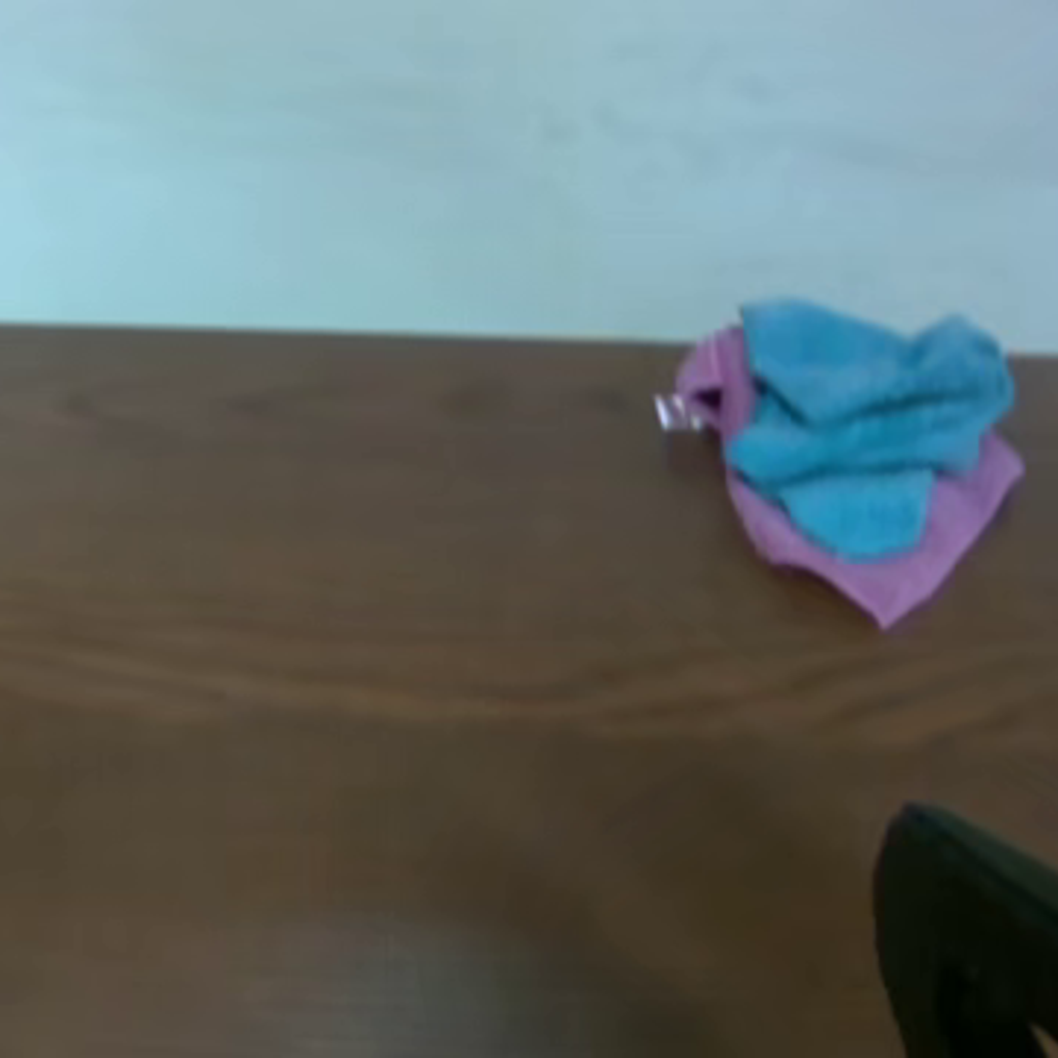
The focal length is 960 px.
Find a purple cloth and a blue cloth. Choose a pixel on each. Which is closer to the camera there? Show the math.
Purple cloth: pixel (889, 586), depth ~ 45.9 cm
Blue cloth: pixel (880, 407), depth ~ 51.1 cm
Comparison: 45.9 < 51.1
Closer: purple cloth
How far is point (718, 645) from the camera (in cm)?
43.9
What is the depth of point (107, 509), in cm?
51.9
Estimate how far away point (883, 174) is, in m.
0.600
